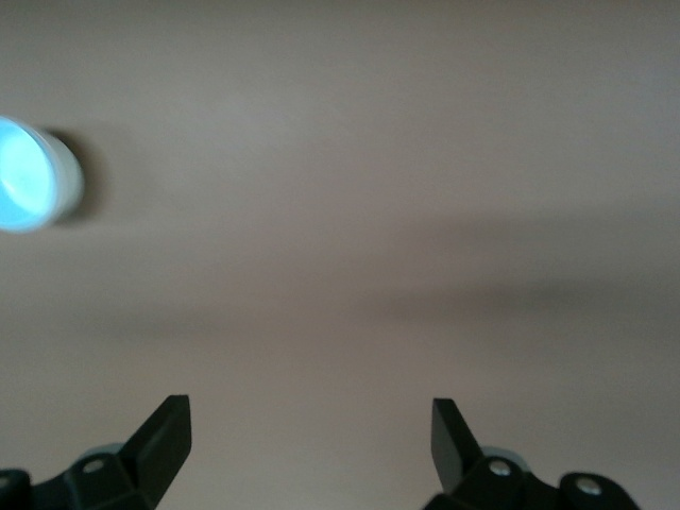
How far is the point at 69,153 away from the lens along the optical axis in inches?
19.51

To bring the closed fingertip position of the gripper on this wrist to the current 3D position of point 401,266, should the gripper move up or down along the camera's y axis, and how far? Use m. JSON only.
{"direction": "up", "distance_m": 0.049}

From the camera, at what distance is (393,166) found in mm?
460

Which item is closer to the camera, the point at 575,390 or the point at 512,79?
the point at 512,79

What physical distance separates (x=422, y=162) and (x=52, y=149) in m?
0.424

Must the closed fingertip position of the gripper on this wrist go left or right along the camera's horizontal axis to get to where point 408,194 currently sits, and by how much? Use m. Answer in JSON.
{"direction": "right", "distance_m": 0.085}

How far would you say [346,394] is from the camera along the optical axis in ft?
1.725

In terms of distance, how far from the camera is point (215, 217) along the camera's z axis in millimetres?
499

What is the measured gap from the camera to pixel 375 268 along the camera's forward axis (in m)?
0.487

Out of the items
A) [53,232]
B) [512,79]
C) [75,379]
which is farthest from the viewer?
[75,379]

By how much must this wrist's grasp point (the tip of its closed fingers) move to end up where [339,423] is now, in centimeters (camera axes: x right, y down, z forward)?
(0.7, 15.8, 37.2)

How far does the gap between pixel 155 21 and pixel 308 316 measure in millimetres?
381

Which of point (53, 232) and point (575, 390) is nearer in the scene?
point (575, 390)

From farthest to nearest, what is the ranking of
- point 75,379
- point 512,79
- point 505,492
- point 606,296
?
point 75,379 → point 606,296 → point 512,79 → point 505,492

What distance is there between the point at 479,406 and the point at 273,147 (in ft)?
1.311

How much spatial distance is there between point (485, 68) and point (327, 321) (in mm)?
334

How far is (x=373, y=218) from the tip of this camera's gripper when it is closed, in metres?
0.331

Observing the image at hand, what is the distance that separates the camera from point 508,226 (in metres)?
0.459

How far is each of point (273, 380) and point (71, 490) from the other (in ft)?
1.482

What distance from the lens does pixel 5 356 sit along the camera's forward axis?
1.906ft

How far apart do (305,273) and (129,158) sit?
25.7 cm

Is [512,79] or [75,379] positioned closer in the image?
[512,79]

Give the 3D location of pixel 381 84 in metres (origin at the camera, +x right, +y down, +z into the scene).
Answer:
(0.043, -0.187, 0.445)

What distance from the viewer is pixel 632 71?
1.357 feet

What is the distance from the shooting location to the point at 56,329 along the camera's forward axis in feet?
1.839

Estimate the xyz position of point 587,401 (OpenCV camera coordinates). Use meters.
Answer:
(0.291, 0.172, 0.486)

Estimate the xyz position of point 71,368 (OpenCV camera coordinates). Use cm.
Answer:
(-38.0, 15.7, 57.1)
